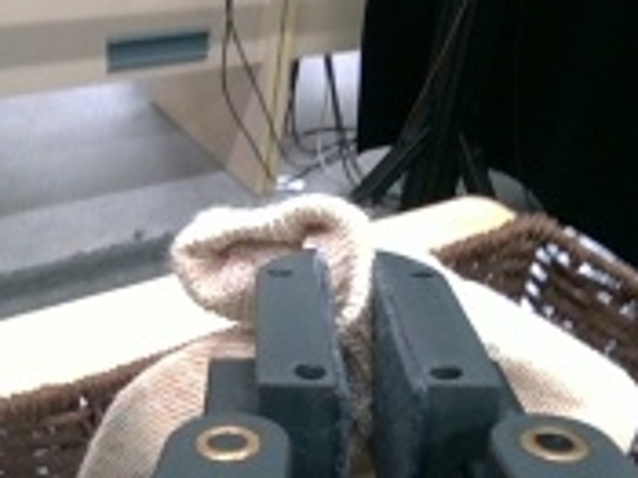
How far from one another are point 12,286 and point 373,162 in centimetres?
81.2

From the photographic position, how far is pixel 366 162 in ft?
5.952

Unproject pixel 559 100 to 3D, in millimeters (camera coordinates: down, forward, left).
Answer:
(-267, 1584, -463)

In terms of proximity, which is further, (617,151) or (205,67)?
(205,67)

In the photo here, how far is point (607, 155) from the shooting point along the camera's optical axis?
4.955ft

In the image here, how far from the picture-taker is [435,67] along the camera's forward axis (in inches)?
59.52

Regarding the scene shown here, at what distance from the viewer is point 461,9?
1.444 meters

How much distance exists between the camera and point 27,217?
64.68 inches

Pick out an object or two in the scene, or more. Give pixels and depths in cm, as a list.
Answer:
- knitted beige cloth (264, 239): 11.8 cm

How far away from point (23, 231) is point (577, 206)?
111.5 cm

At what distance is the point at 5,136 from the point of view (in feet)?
6.331

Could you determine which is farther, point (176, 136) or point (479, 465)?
point (176, 136)

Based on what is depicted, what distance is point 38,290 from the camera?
4.740 feet

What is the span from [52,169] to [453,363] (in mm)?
1862

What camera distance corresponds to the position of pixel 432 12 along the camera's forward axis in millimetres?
1543

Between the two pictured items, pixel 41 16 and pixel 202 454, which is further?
pixel 41 16

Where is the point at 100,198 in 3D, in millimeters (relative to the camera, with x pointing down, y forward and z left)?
(-89, 1745, 491)
